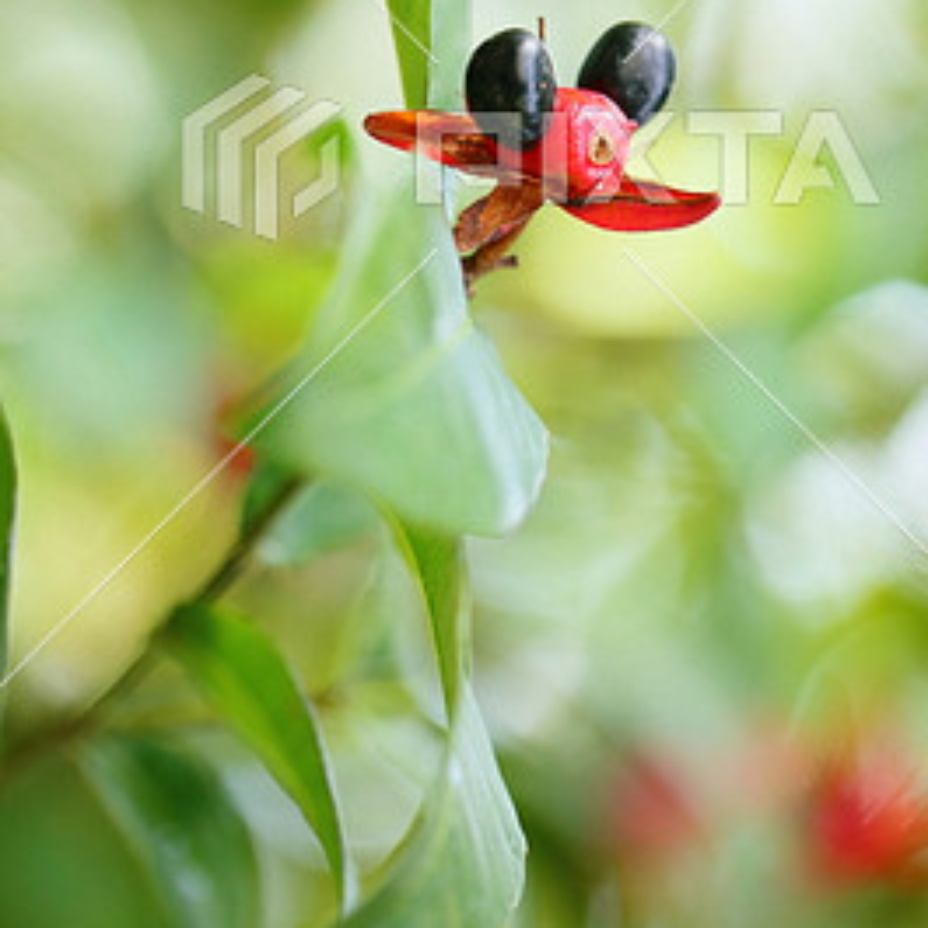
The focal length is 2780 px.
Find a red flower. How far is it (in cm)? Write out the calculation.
Location: (551, 148)
Opposite edges: (365, 131), (719, 197)
Apparent span = sqrt((719 - 365)^2 + (197 - 131)^2) = 360 px
True span ≈ 2.6 cm
Depth = focal length * true span / apparent span = 2780 * 2.6 / 360 = 20.1 cm
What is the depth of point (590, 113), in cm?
20.7
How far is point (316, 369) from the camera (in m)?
0.185
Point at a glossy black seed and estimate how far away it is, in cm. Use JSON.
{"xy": [513, 89], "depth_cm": 20.0}
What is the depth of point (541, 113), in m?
0.202
